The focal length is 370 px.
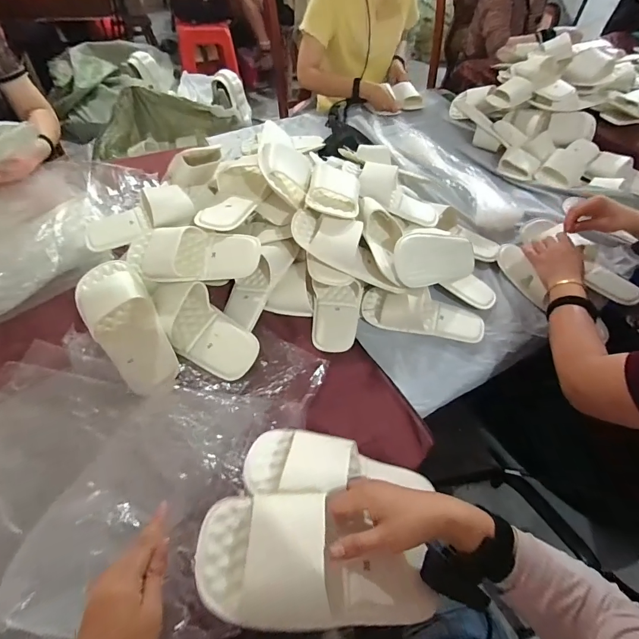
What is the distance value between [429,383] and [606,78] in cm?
101.5

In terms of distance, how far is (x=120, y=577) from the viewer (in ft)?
1.182

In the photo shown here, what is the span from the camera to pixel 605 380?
0.466m

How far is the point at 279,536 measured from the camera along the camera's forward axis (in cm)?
36.5

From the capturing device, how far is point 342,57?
3.620 ft

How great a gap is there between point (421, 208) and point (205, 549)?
68.1cm

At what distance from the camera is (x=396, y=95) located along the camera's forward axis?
3.635ft

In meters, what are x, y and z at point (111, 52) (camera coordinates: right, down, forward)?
(-1.038, -1.343, 1.836)

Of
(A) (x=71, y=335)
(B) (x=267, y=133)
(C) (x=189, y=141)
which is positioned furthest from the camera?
(C) (x=189, y=141)

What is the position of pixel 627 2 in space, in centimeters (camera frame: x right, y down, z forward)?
(127.9, -131.9, 136.4)

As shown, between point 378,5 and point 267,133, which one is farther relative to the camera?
point 378,5

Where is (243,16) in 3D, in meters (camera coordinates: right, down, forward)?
(-0.433, -1.739, 2.035)

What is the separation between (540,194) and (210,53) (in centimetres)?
213.7

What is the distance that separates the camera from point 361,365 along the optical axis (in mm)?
632

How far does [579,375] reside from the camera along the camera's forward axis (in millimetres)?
505

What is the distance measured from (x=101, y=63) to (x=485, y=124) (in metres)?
1.928

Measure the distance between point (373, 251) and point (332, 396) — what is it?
25.7 cm

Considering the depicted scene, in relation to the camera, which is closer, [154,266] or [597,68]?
[154,266]

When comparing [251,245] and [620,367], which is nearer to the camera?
[620,367]

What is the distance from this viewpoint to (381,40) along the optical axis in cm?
110.7

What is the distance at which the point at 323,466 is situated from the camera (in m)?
0.435

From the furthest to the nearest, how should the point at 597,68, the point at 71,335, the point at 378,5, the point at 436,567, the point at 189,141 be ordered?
the point at 189,141
the point at 378,5
the point at 597,68
the point at 71,335
the point at 436,567

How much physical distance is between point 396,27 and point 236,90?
0.554 metres
